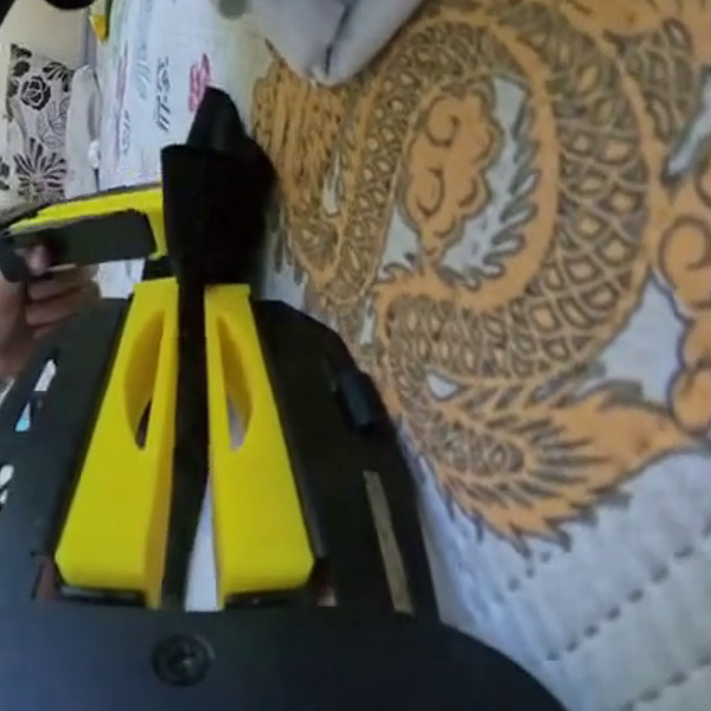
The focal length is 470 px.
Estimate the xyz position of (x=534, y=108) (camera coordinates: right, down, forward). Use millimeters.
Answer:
(26, -31, 58)

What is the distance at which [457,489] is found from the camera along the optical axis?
76mm

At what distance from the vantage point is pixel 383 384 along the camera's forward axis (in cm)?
9.3

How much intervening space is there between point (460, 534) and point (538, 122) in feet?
0.199

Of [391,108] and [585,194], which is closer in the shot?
[585,194]

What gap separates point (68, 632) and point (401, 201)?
83 mm

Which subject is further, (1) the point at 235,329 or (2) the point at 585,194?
(1) the point at 235,329

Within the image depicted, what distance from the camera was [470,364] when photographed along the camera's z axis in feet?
0.239

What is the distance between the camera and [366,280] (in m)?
0.095

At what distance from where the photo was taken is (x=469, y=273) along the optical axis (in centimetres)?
7.2

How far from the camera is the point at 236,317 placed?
0.104m

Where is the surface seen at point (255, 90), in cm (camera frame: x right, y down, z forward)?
(-2.7, -8.2, 13.1)

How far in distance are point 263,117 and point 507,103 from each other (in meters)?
0.090

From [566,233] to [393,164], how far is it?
1.50 inches

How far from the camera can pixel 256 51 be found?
0.420 feet

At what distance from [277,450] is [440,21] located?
0.076 meters

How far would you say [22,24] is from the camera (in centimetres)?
120.7

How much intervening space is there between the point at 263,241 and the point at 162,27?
0.721ft

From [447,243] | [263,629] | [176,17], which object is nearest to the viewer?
[263,629]

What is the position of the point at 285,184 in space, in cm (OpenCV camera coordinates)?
(-1.7, -4.6, 12.2)

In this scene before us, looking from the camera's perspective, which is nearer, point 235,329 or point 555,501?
point 555,501

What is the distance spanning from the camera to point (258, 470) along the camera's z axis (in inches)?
2.93

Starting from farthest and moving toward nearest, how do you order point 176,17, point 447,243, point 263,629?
1. point 176,17
2. point 447,243
3. point 263,629
